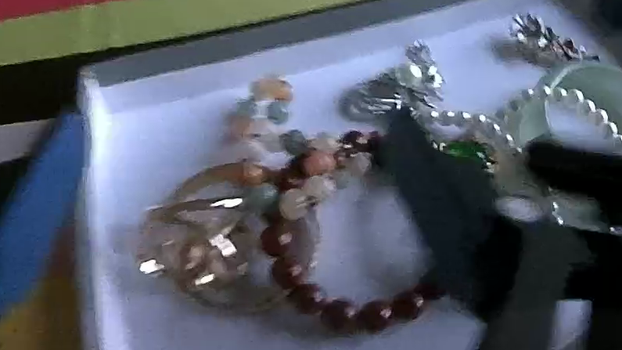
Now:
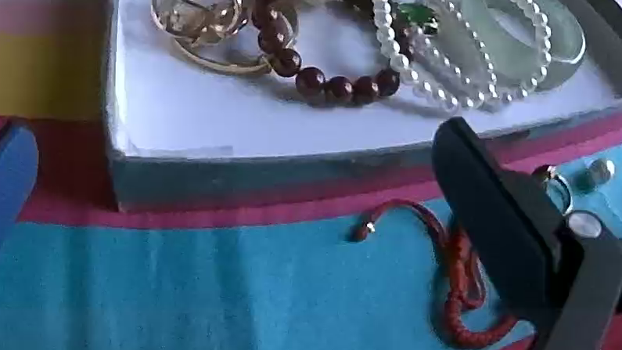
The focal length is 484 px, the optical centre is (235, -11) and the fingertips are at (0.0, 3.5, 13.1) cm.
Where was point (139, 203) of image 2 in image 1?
out of view
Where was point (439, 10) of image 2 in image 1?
[494, 146]
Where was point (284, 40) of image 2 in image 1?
[300, 272]
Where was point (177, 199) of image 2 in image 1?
out of view
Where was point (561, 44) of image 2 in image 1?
out of view
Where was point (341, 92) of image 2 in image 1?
[377, 320]
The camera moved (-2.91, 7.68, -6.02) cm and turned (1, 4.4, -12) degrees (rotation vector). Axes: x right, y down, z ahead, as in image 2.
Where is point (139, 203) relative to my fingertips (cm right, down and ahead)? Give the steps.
In image 1: out of view, so can't triangulate
Depth: about 14.1 cm
Right of the camera: about -3.1 cm
Down from the camera: about 6.8 cm
Offset = (right, down, depth) - fingertips = (-3.1, 6.8, 14.1) - (0.0, 3.5, 13.1) = (-3.1, 3.3, 1.0) cm
Between the fingers? no
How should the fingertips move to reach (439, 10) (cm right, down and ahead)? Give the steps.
In image 1: (494, 146)
Lens distortion: too large to triangulate
Depth: about 24.0 cm
Right of the camera: about 10.8 cm
Down from the camera: about 1.1 cm
Offset = (right, down, depth) - fingertips = (10.8, 1.1, 24.0) - (0.0, 3.5, 13.1) = (10.8, -2.4, 10.9) cm
Between the fingers? no
